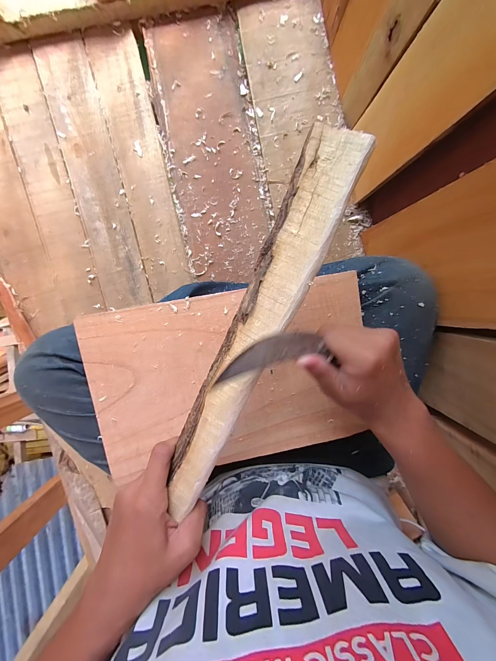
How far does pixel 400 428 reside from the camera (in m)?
0.25

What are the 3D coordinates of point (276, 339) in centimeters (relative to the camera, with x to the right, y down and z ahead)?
(2.1, 0.6, 20.0)

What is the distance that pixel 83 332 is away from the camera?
308 mm

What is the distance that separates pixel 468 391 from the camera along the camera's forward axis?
354 mm

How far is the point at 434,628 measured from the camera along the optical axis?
18.6 cm

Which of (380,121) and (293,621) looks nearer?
(293,621)

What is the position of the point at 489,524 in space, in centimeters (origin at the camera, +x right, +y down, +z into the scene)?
(21.4, 17.2, 24.4)

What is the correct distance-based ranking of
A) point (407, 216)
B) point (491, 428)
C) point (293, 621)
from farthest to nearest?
point (407, 216)
point (491, 428)
point (293, 621)

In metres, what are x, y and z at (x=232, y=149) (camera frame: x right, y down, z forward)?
(-0.029, -0.338, 0.514)

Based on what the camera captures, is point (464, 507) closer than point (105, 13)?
Yes

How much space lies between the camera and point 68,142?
1.658ft

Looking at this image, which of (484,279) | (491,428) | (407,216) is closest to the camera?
(484,279)

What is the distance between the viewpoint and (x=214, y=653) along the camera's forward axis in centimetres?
18.7

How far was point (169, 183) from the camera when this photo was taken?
520 millimetres

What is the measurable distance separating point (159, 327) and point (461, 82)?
0.39 metres

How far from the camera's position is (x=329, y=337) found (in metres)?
0.23

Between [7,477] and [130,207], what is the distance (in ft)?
5.53

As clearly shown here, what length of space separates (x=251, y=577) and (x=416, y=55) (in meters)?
0.57

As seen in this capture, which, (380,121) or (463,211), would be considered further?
(380,121)

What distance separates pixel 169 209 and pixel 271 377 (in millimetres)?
383

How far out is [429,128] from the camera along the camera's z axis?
0.32 metres

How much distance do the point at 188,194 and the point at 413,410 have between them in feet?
1.65

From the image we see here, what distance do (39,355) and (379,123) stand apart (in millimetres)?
560
